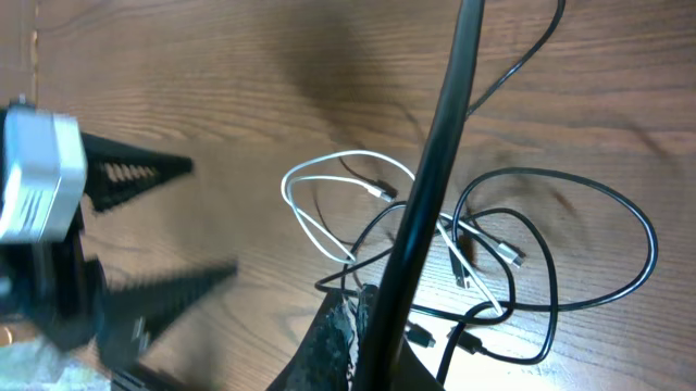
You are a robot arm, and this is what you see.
**Question:** In the actual world, the point at [482, 299] is how far from the point at [568, 335]? Answer in a sentence.
**Answer:** The 3D distance between the point at [482, 299] and the point at [568, 335] comes to 7.0 centimetres.

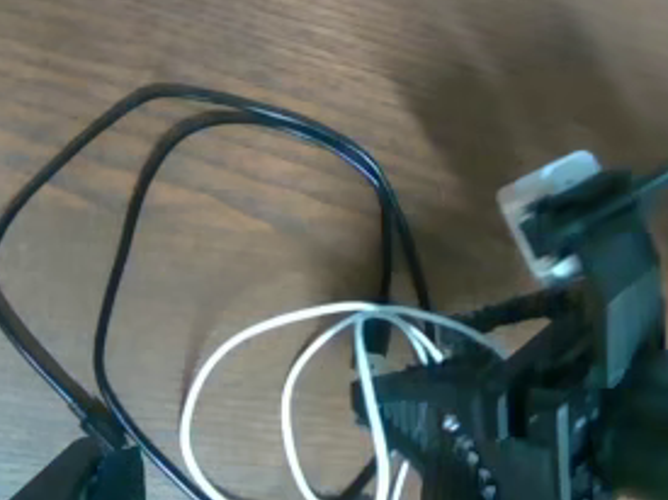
**Question:** In the actual world, the point at [188, 316] is how far from the point at [613, 479]? Answer in a sentence.
**Answer:** The 3D distance between the point at [188, 316] and the point at [613, 479] comes to 19.3 centimetres.

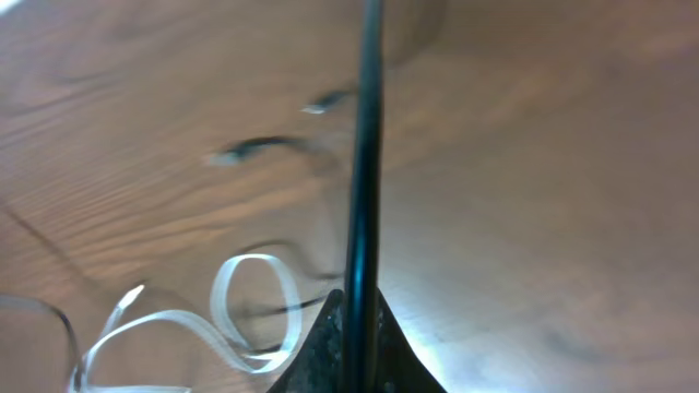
**Question:** In the actual world, the point at [689, 242] is how far from the point at [60, 340]? Answer in a sentence.
**Answer:** The 3D distance between the point at [689, 242] and the point at [60, 340] comes to 63.8 centimetres.

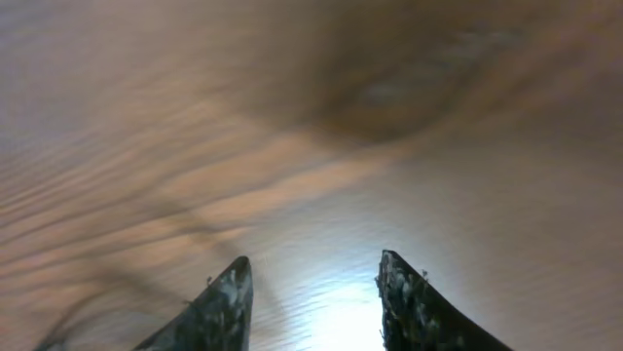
**Question:** In the actual world, the point at [449, 21] is how far from the point at [496, 42]? Answer in a sentence.
**Answer:** The 3D distance between the point at [449, 21] and the point at [496, 42] comes to 2.9 centimetres.

